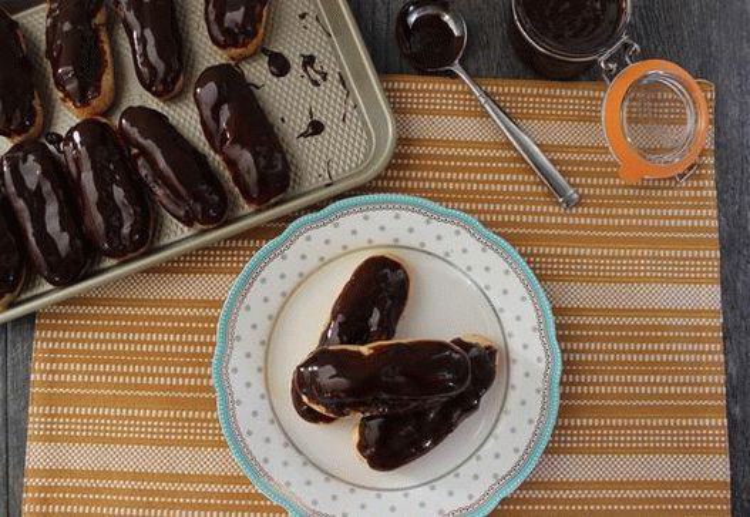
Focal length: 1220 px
Ignore everything else; how wide is the chocolate eclair at <382, 378>?
Answer: about 45 mm
To grasp the spoon handle, what opening width is needed?
Answer: about 12 mm
how big is the chocolate eclair at <382, 378> lengthwise
Answer: about 111 mm
How far away does the spoon handle sit from the point where this was shot?
Answer: about 838 mm
longest dimension the spoon handle
Answer: about 125 mm
